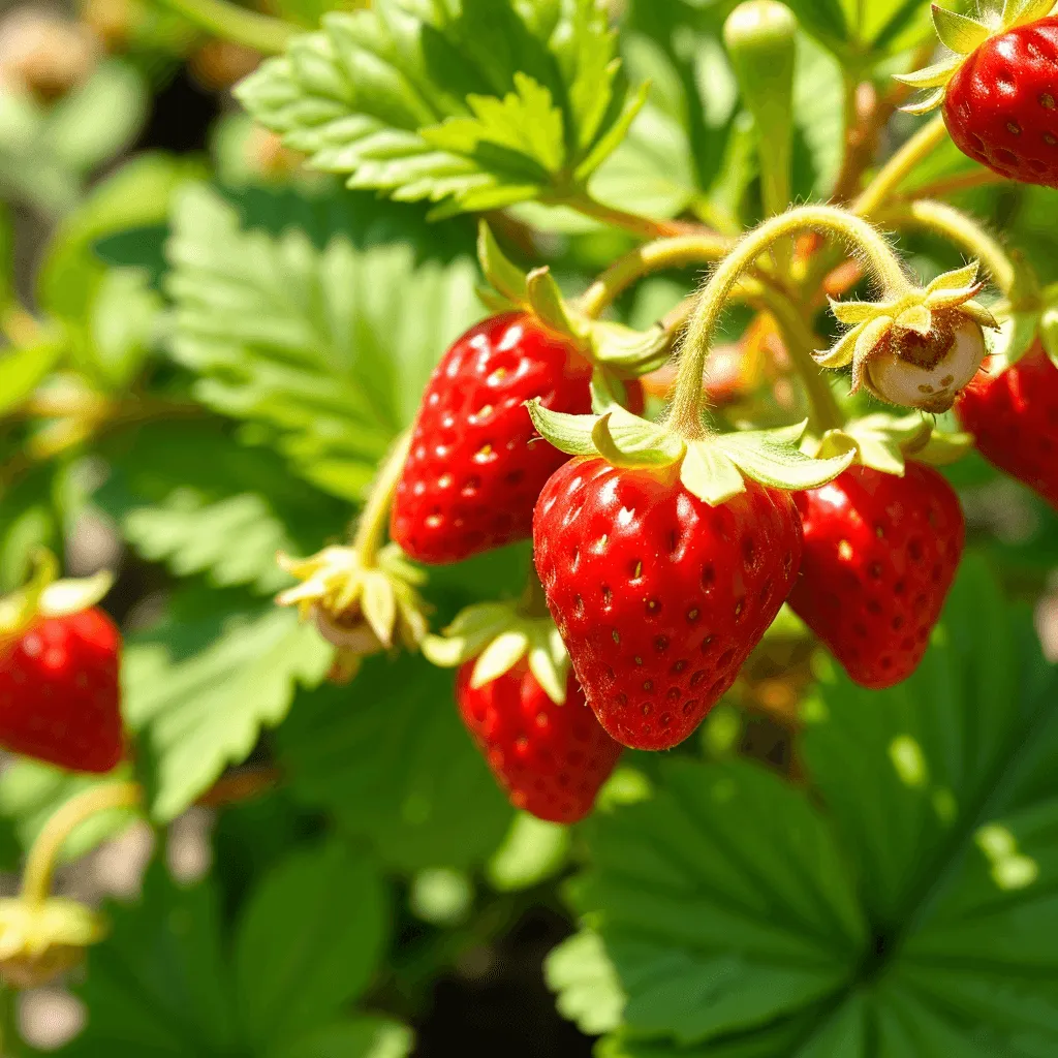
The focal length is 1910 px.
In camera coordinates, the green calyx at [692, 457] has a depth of 19 cm.
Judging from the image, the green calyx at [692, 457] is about 3 cm long.
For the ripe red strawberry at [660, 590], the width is 3 cm.
